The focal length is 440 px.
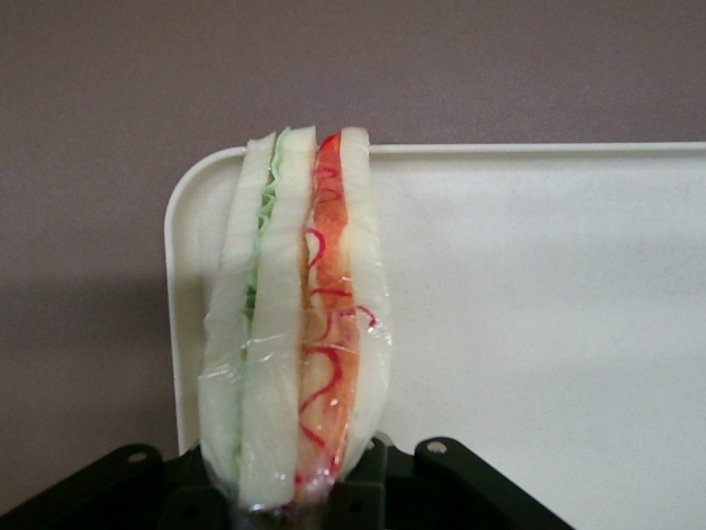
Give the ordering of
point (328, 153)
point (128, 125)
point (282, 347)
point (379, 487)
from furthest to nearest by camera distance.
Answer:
point (128, 125) > point (328, 153) > point (282, 347) > point (379, 487)

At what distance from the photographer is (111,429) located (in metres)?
0.203

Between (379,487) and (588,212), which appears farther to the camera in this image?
(588,212)

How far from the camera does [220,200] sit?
19.6 cm

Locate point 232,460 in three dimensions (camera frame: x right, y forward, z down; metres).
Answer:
(-0.031, 0.110, 0.050)

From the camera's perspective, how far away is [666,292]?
206mm

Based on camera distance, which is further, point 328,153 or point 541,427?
point 541,427

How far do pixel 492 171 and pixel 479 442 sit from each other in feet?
0.422

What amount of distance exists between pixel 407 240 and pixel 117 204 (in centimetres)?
13.3

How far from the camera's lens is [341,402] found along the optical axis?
0.383 ft

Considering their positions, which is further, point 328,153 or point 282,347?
point 328,153

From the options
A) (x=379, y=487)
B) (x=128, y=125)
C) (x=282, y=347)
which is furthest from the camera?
(x=128, y=125)

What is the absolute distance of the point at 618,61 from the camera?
203mm

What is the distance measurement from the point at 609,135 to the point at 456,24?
89mm

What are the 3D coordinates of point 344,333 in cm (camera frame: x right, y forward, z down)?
(-0.2, 12.8, 2.0)

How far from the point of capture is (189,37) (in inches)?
7.71

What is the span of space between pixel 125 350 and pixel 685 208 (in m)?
0.272

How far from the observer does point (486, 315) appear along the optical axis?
0.204 metres

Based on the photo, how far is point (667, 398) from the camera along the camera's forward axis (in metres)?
0.209

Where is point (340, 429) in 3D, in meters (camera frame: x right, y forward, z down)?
(-0.003, 0.113, 0.043)

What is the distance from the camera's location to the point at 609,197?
203mm

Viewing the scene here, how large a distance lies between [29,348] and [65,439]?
46mm
